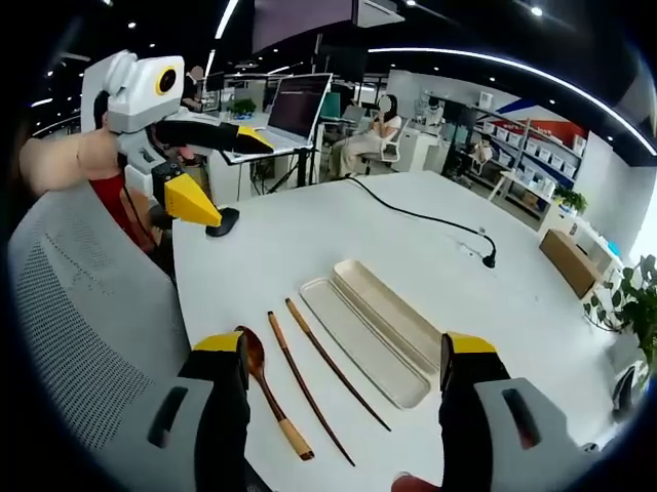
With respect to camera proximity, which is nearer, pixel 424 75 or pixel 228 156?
pixel 228 156

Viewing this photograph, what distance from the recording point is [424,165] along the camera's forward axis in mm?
3604

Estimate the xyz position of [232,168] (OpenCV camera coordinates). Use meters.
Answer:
(-1.020, -0.690, 1.821)

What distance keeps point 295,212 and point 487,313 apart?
48.7cm

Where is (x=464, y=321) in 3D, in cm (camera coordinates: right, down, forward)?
(21.7, 14.0, 31.1)

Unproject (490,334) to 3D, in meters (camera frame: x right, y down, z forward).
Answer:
(0.265, 0.166, 0.286)

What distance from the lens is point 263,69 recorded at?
138.73 inches

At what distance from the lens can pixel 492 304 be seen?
1.128 feet

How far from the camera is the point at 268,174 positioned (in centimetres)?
249.3

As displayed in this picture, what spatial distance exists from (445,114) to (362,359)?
469.2 cm

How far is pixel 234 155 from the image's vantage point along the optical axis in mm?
526

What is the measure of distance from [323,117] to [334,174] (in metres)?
0.787

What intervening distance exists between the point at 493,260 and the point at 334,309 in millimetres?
413

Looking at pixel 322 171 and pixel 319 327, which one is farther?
pixel 322 171

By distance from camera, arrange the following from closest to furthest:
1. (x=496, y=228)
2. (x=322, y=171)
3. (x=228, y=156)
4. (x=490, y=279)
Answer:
(x=490, y=279) < (x=228, y=156) < (x=496, y=228) < (x=322, y=171)

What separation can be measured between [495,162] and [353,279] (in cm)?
565.1

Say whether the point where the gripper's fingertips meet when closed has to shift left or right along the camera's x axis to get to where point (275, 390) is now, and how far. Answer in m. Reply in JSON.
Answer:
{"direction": "left", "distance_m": 0.085}

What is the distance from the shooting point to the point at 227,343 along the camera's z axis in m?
0.084

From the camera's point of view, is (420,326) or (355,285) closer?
(420,326)

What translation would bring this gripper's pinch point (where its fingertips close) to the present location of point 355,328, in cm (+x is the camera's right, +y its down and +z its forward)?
(1.2, 6.9, 16.1)

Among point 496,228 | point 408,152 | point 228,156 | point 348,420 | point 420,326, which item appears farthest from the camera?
point 408,152

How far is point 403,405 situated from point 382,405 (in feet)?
0.088

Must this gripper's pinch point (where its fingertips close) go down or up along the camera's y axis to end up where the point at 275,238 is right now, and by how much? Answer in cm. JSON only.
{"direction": "up", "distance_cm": 6.0}

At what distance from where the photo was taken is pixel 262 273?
0.352 m

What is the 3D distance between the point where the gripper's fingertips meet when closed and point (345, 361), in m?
0.154

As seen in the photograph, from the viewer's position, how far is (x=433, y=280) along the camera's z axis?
39.0 centimetres

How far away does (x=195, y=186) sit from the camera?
0.123 m
